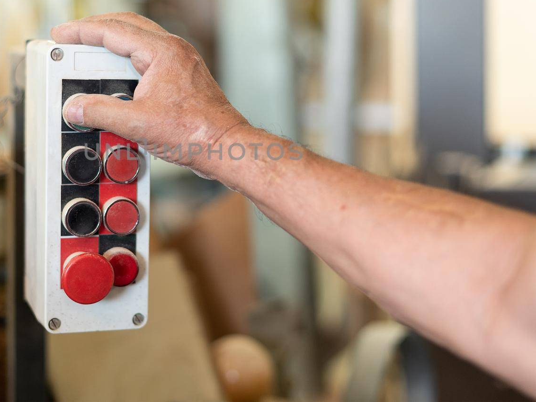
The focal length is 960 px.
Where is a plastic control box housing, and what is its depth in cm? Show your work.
Location: (61, 192)
Endpoints: (63, 45), (88, 331)
Size in the image = sqrt((88 - 63)^2 + (331 - 45)^2) = 287 px
Real size ≈ 23.5 cm
Depth = focal length * real size / size in the image = 960 * 23.5 / 287 = 78.6 cm
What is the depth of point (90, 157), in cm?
77.5
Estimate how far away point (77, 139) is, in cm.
77.3
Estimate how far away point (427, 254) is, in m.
0.70
